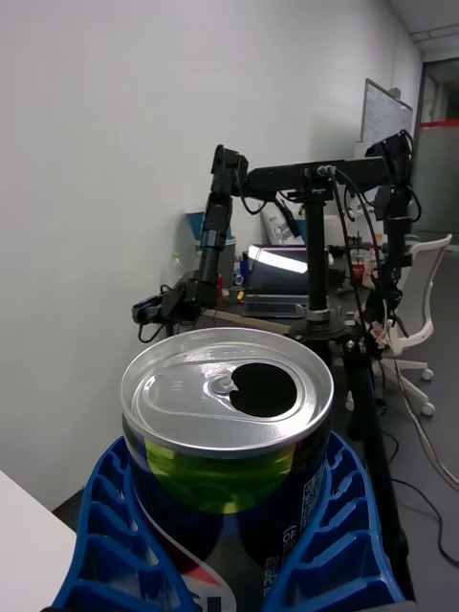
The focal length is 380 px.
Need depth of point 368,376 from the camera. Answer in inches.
27.1 in
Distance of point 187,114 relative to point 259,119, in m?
0.613 m
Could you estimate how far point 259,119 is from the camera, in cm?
207.9 cm
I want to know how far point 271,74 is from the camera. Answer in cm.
209.2 cm
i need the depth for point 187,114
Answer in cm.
162.4 cm
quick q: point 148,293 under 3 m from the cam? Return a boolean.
true
